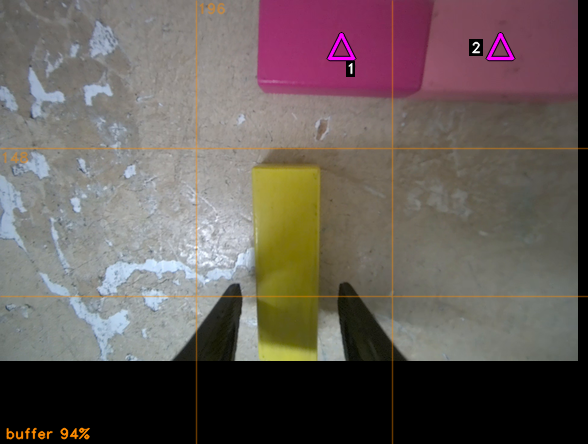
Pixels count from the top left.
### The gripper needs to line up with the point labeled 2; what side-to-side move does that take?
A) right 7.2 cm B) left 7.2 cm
A

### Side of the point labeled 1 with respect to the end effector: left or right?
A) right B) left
A

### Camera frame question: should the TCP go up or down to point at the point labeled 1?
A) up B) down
A

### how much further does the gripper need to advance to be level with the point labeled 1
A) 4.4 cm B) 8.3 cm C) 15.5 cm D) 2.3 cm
D

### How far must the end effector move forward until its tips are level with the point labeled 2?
1.9 cm

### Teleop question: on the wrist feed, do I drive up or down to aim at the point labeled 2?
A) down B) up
B

